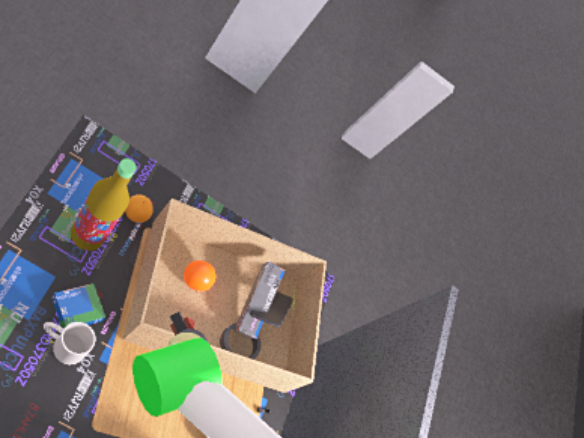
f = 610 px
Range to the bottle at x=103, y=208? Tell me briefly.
It's roughly 1.13 m from the lens.
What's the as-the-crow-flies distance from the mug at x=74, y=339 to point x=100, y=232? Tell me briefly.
Around 0.22 m, point to point.
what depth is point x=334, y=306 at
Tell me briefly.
Close to 2.38 m.
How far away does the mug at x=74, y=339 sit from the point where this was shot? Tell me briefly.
Depth: 1.18 m.
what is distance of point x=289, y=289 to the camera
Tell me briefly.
Depth: 1.52 m.
